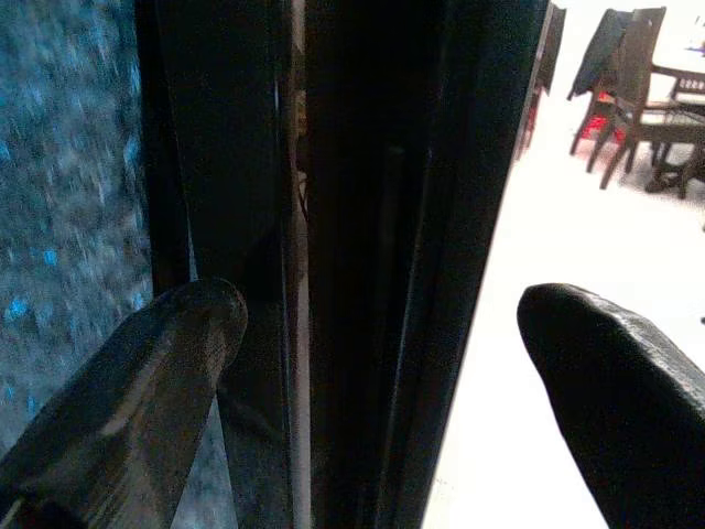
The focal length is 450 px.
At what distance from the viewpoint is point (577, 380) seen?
0.261ft

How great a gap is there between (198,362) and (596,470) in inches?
2.85

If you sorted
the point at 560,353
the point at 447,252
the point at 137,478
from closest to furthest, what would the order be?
1. the point at 137,478
2. the point at 560,353
3. the point at 447,252

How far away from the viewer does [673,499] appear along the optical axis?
72 millimetres

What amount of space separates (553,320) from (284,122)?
2.72 inches

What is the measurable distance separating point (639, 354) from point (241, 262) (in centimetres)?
8.4

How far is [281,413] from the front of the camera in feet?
0.433

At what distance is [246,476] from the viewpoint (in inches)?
5.90

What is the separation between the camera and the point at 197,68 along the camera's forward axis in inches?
3.43

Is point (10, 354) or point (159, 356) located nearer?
point (159, 356)

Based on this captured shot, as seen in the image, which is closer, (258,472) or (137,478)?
(137,478)

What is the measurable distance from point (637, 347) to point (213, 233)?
0.286 feet

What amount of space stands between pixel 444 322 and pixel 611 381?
0.066m

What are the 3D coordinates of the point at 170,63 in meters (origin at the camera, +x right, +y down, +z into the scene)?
(-0.036, -0.039, 0.087)

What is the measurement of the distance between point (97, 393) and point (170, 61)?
0.206 feet

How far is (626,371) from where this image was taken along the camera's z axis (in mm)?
67

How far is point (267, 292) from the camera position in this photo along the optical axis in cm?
11.7

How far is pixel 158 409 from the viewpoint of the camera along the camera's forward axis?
0.062 metres

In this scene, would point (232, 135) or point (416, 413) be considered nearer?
point (232, 135)

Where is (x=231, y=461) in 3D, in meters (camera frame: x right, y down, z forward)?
(-0.040, 0.066, 0.147)

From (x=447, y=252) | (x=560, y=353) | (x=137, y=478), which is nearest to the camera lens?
(x=137, y=478)

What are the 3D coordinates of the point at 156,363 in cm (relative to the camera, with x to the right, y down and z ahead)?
(-2.8, 1.5, 6.4)

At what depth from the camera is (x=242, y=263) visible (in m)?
0.110
